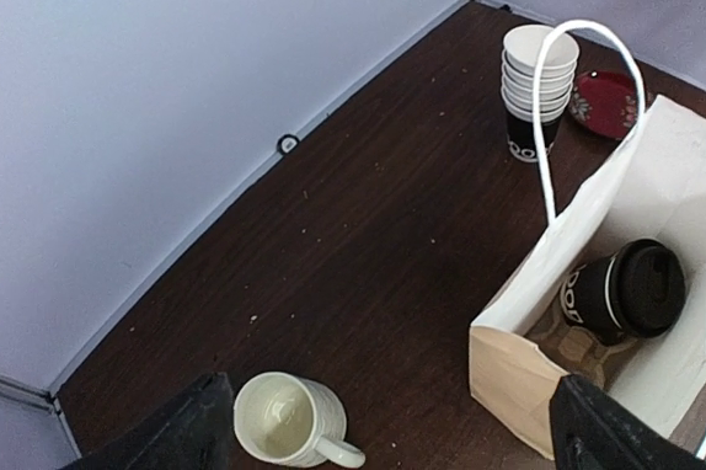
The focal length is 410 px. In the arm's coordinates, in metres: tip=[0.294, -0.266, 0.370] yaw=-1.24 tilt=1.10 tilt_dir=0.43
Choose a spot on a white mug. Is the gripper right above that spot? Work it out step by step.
White mug: pixel (288, 417)
Spot straight below the gripper: (455, 446)
Gap right in the image ≈ -0.183 m
Gap up in the image ≈ 0.031 m
Image right, in the arm's axes = (cos(yaw), sin(yaw)) = (cos(-1.24), sin(-1.24)) = (0.325, -0.946)
Image up, in the arm's axes = (-sin(yaw), cos(yaw)) = (0.946, 0.325)
Move = gap right × image right + gap up × image up = -0.183 × (0.325, -0.946) + 0.031 × (0.946, 0.325) = (-0.030, 0.183) m
New position = tip + move = (0.294, -0.266) + (-0.030, 0.183) = (0.264, -0.083) m
Distance to move = √((-0.030)² + 0.183²) = 0.185 m
Lined up (within 0.02 m)? 0.185 ≥ 0.02, so no
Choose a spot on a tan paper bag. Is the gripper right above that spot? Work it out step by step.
Tan paper bag: pixel (679, 183)
Spot straight below the gripper: (455, 446)
Gap right in the image ≈ 0.204 m
Gap up in the image ≈ 0.158 m
Image right, in the arm's axes = (cos(yaw), sin(yaw)) = (cos(-1.24), sin(-1.24)) = (0.325, -0.946)
Image up, in the arm's axes = (-sin(yaw), cos(yaw)) = (0.946, 0.325)
Move = gap right × image right + gap up × image up = 0.204 × (0.325, -0.946) + 0.158 × (0.946, 0.325) = (0.216, -0.142) m
New position = tip + move = (0.294, -0.266) + (0.216, -0.142) = (0.510, -0.408) m
Distance to move = √(0.216² + (-0.142)²) = 0.258 m
Lined up (within 0.02 m)? 0.258 ≥ 0.02, so no
